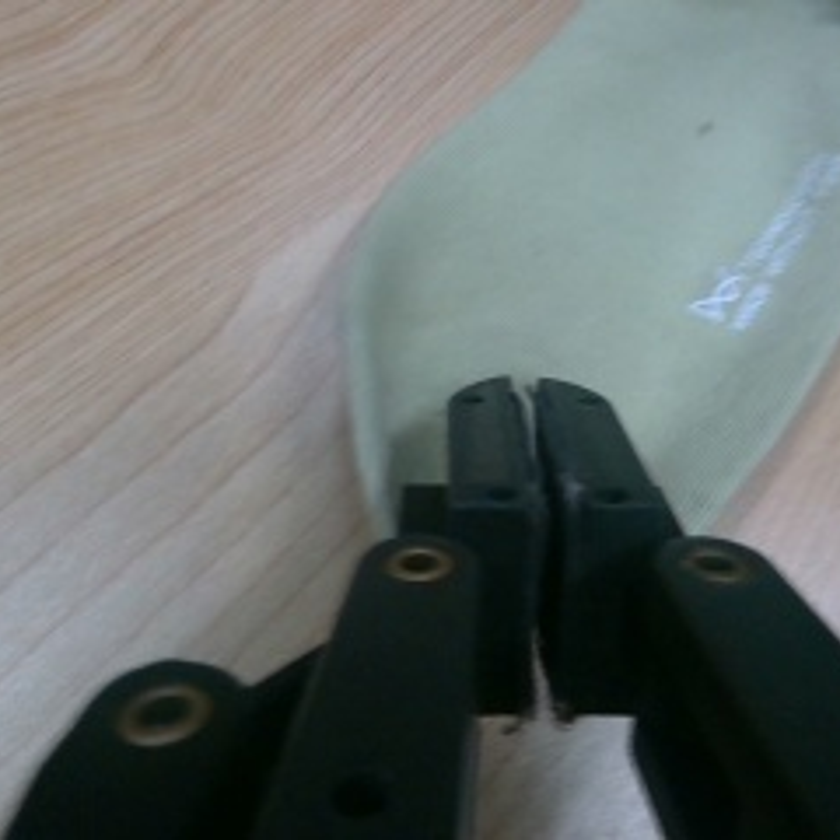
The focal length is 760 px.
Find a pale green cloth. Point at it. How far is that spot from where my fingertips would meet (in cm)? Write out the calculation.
Where the fingertips would meet: at (516, 471), depth ≈ 11.4 cm
Pale green cloth: at (624, 243), depth ≈ 12.3 cm
Ahead = object depth - fingertip depth = 12.3 - 11.4 = 0.9 cm
Right of the fingertips ≈ 1.8 cm
Down from the fingertips ≈ -3.6 cm
Distance = √(ahead² + right² + down²) = √(0.9² + 1.8² + (-3.6)²) = 4.1 cm
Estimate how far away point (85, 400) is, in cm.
11.3
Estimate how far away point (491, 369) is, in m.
0.108
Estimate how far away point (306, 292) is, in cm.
12.5
